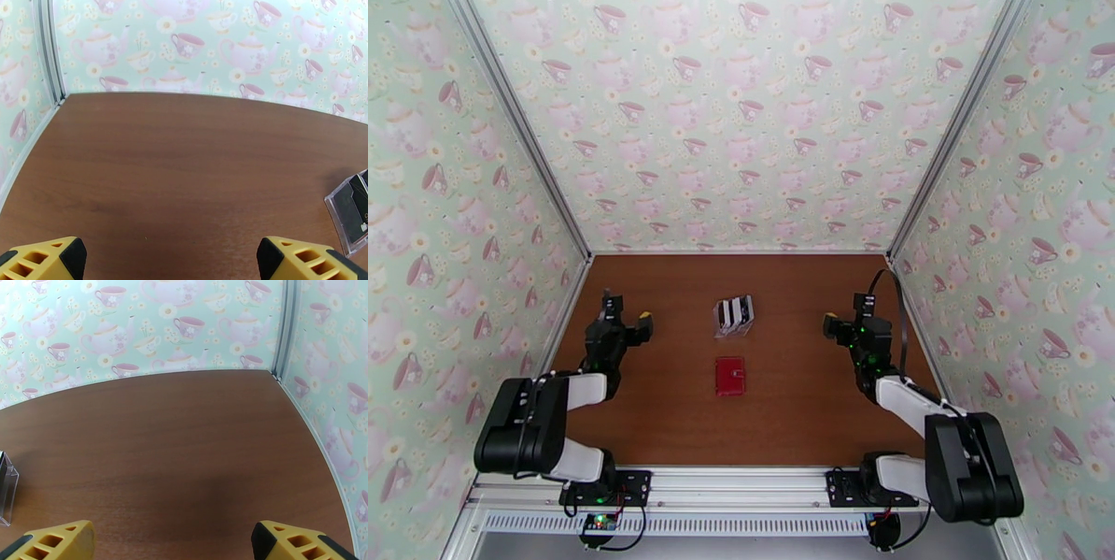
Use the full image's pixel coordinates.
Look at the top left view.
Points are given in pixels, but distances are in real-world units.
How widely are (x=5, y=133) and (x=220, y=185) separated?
36.1cm

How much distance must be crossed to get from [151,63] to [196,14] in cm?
13.5

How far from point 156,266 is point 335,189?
266 mm

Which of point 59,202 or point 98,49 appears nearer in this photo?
point 59,202

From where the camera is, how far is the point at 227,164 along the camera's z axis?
0.28 meters

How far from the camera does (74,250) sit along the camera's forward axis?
0.242 feet

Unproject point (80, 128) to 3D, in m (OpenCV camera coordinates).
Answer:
(-0.169, -0.021, 0.303)

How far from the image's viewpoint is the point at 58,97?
0.38 meters

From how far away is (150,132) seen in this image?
1.016 ft

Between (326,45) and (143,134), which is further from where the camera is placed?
(326,45)

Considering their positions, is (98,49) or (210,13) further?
(98,49)

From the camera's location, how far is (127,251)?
17.3 cm

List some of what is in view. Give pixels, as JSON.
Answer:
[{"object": "clear slotted rack", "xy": [335, 217]}]

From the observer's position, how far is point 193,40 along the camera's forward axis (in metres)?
0.35

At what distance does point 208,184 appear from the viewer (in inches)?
9.71

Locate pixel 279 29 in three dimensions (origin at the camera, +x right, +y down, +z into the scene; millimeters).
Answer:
(200, -229, 334)

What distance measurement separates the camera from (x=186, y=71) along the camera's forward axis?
395mm

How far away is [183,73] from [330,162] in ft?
1.11
